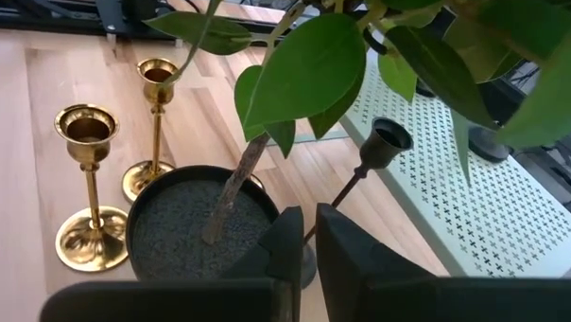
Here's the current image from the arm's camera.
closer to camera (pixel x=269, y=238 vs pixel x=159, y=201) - pixel x=269, y=238
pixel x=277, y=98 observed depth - 3in
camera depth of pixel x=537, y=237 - 12in
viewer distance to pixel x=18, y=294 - 10in
